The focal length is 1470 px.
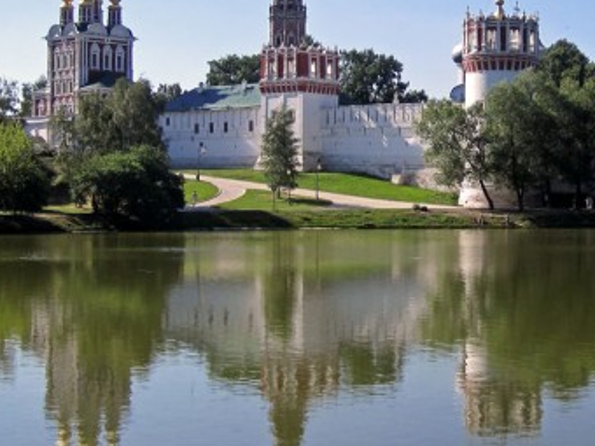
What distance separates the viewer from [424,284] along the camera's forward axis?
2851cm

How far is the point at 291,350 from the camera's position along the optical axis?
18.4 metres

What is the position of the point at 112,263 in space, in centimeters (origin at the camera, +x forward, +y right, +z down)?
(3532, -433, 94)

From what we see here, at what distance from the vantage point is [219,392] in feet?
50.0

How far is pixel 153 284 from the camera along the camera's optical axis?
28795 millimetres

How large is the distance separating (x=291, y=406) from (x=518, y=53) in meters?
57.0

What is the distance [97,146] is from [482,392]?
2038 inches

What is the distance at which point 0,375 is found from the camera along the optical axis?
1684 centimetres

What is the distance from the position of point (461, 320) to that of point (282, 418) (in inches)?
322

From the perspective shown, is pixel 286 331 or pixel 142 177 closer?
pixel 286 331

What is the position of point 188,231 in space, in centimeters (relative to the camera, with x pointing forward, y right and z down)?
(5419, -395, 31)

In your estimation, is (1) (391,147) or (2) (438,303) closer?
(2) (438,303)

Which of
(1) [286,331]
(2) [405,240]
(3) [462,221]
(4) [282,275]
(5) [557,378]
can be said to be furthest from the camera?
(3) [462,221]

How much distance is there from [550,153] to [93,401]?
1799 inches

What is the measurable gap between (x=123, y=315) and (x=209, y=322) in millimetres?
1809

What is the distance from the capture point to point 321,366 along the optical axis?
17065 mm

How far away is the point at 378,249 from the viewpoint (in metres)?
41.9

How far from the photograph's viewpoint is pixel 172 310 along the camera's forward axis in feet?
77.3

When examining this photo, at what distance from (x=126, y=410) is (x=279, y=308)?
9.59 metres

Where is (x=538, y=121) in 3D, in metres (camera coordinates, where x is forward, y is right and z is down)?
(58.67, 9.66, -4.08)

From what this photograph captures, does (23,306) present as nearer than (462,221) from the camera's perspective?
Yes

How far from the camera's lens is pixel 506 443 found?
12.4 metres

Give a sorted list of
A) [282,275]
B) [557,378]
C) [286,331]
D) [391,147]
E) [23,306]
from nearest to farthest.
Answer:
1. [557,378]
2. [286,331]
3. [23,306]
4. [282,275]
5. [391,147]
